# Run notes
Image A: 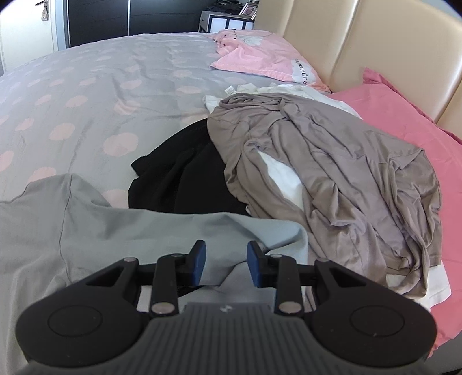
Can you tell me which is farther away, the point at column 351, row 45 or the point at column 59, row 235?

the point at column 351, row 45

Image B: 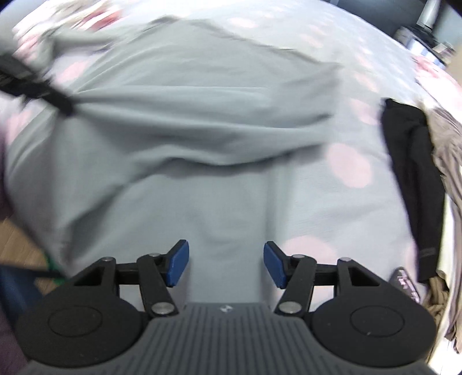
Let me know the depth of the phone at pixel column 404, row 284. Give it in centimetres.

about 17.5 cm

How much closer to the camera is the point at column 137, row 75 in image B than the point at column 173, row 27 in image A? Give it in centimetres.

143.2 cm

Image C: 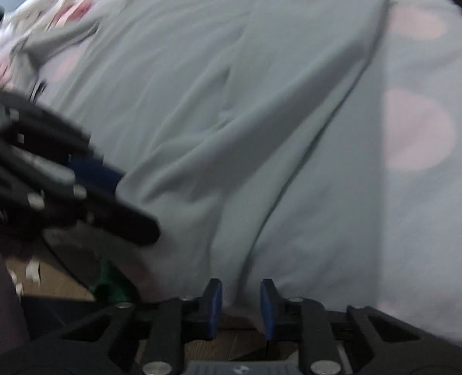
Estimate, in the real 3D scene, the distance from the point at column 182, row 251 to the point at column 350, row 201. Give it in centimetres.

about 10.2 cm

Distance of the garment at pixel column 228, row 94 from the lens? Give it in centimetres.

about 20.5 cm

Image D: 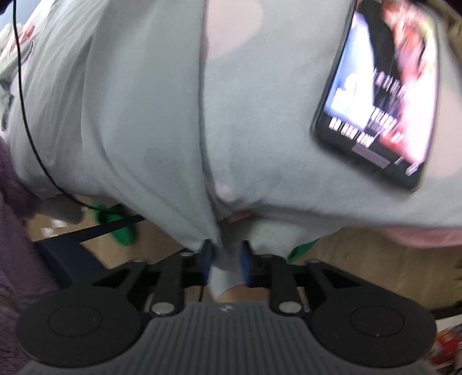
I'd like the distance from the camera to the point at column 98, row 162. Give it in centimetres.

about 15.6 cm

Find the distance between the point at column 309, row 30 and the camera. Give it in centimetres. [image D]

about 11.1 cm

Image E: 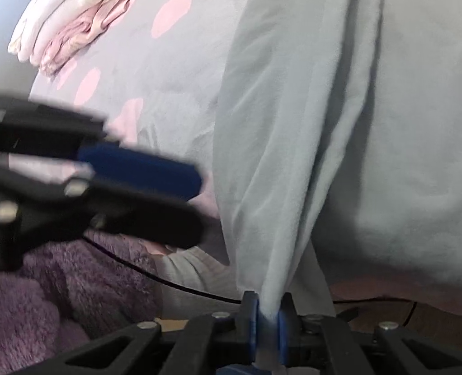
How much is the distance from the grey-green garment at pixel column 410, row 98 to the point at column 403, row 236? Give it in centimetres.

about 7.5 cm

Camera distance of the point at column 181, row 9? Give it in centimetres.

about 34.9 cm

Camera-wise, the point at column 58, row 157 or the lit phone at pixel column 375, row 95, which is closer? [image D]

the lit phone at pixel column 375, row 95

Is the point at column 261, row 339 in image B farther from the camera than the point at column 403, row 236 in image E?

no

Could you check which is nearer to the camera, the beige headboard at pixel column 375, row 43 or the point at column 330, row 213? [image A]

the point at column 330, row 213

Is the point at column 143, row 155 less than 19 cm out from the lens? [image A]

no

